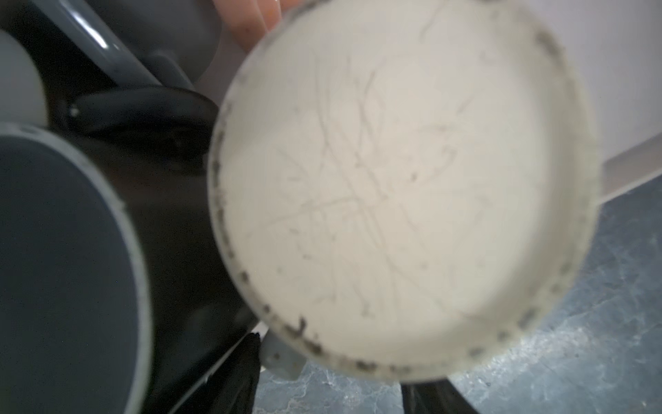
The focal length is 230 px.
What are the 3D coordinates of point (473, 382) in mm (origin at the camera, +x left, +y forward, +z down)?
(-82, 130, 91)

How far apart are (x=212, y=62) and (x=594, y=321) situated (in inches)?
10.16

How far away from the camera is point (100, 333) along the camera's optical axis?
0.046 meters

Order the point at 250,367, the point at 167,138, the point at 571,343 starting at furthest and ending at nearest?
the point at 571,343 → the point at 167,138 → the point at 250,367

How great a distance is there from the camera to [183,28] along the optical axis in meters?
0.120

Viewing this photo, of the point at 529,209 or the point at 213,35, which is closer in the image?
the point at 529,209

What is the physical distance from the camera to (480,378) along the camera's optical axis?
0.130 m

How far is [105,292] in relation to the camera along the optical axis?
46 mm

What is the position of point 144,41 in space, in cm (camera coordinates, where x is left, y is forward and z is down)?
(8.8, 11.0, -7.6)

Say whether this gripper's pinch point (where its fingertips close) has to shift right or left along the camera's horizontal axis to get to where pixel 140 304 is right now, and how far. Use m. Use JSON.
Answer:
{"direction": "left", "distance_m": 0.036}

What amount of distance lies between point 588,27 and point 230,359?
0.711 ft

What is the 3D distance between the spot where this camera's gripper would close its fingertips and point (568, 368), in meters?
0.136

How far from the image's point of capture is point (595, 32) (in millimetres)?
118

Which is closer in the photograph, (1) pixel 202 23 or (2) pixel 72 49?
(2) pixel 72 49

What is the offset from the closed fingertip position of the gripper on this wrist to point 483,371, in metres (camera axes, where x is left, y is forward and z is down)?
(-0.088, 0.035, 0.033)

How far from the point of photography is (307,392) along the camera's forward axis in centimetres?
14.3

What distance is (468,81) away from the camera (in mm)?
39

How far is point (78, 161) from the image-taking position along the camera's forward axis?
46 millimetres

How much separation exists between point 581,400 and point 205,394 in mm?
186

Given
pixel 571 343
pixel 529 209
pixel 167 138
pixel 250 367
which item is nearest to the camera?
pixel 529 209

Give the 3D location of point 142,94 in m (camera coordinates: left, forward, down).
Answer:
(0.071, 0.088, -0.041)

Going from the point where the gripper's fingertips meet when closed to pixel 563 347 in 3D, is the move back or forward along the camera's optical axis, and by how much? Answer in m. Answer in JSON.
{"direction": "forward", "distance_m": 0.030}

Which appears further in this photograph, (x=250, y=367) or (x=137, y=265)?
(x=250, y=367)

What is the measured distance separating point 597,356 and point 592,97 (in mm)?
127

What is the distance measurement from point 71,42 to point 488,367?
241 millimetres

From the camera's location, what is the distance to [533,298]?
0.123 feet

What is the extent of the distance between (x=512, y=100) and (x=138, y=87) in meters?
0.117
